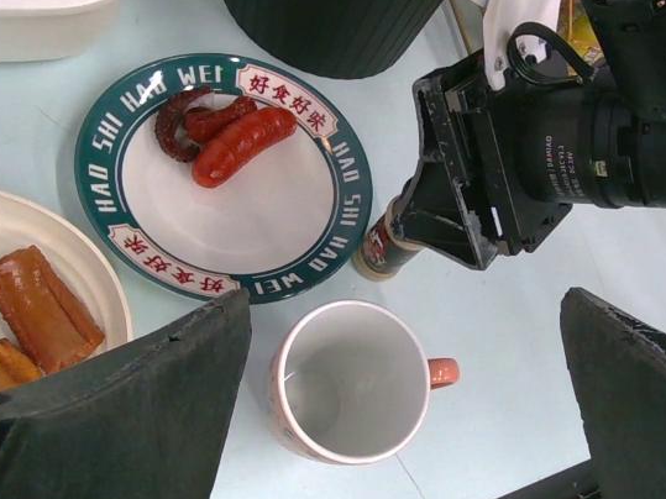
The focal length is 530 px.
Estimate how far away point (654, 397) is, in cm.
9.2
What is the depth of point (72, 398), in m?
0.075
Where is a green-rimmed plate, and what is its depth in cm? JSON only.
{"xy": [262, 234], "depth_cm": 38.4}
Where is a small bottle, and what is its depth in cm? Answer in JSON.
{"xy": [382, 255], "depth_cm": 37.3}
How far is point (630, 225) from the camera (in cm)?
56.7
